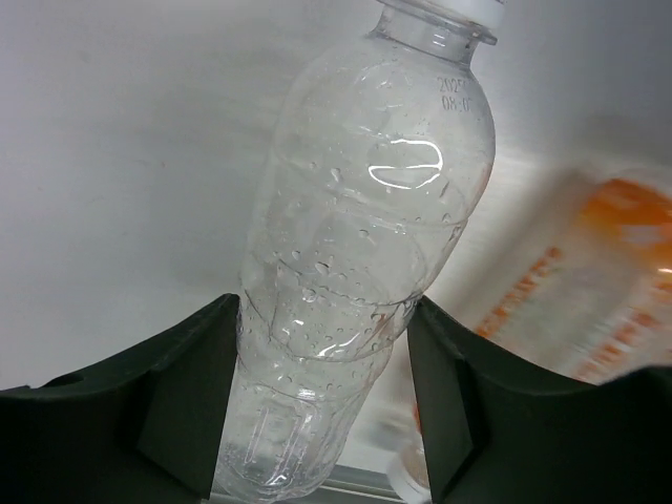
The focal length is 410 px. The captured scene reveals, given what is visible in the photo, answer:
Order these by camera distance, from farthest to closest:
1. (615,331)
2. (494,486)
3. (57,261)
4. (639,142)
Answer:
(57,261) → (639,142) → (615,331) → (494,486)

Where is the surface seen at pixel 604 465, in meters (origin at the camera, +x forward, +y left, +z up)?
(0.043, -0.028, -0.022)

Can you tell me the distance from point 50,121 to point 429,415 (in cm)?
22.6

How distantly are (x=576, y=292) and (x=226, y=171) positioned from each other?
17.6cm

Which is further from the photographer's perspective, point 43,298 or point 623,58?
point 43,298

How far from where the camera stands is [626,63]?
19.3 cm

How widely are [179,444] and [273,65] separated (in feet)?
0.556

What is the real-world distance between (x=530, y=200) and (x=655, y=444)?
199 mm

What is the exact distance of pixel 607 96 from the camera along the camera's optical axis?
19.8cm

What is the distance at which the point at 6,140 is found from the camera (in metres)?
0.210

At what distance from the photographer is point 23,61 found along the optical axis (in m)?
0.197

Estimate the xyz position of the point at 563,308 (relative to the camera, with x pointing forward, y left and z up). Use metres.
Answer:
(0.177, -0.097, -0.022)

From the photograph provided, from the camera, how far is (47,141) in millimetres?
210

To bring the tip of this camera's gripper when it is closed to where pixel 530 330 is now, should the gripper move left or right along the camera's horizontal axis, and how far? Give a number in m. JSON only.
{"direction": "right", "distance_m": 0.092}

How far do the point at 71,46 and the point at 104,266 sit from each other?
0.373 feet

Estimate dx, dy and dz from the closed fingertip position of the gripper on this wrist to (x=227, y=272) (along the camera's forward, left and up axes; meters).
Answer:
(0.085, 0.058, 0.008)

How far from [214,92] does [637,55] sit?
0.666ft

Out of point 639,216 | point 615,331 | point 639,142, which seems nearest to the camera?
point 639,216

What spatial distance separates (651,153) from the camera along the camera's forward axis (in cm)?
20.5

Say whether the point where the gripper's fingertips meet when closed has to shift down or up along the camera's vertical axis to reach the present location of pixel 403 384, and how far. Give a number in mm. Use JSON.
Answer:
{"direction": "down", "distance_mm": 64}

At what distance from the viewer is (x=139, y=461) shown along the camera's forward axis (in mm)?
75

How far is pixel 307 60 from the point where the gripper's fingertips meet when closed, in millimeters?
119

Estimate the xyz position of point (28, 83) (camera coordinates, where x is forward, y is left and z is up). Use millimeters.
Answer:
(200, 153, 86)

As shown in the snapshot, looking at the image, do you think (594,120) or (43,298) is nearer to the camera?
(594,120)

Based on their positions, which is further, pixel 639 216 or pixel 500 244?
pixel 500 244

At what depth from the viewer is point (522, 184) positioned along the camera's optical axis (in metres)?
0.213

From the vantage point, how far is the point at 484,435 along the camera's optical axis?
6.9 centimetres
